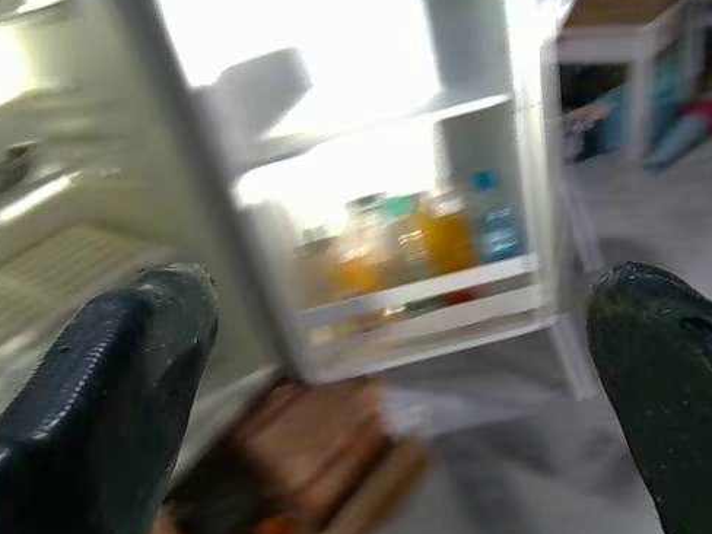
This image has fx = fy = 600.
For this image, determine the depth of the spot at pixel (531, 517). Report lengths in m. approx. 0.896 m
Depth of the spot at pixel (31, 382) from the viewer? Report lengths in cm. approx. 6.5 cm
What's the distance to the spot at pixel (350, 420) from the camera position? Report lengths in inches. approx. 36.6 in
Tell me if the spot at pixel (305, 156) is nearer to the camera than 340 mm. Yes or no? no
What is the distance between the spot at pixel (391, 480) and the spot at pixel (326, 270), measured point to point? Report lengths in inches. approx. 15.2 in
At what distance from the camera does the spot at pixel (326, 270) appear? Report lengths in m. approx. 0.827 m
